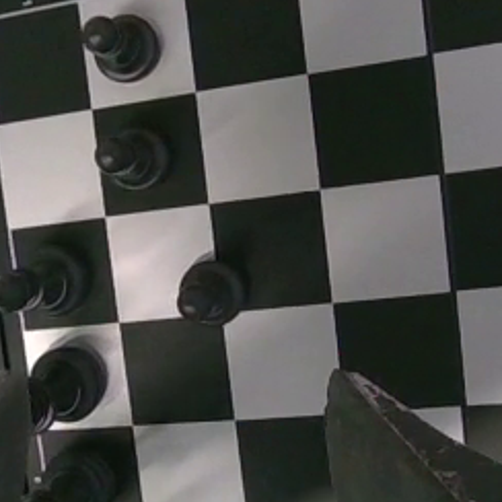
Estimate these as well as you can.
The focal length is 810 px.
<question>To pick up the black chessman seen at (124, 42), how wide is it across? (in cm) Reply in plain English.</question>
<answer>The width of the black chessman seen at (124, 42) is 2.0 cm.</answer>
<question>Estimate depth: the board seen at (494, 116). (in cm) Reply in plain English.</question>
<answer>The board seen at (494, 116) appears at a camera distance of 23.4 cm.</answer>
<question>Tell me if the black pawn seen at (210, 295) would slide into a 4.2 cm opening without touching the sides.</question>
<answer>yes</answer>
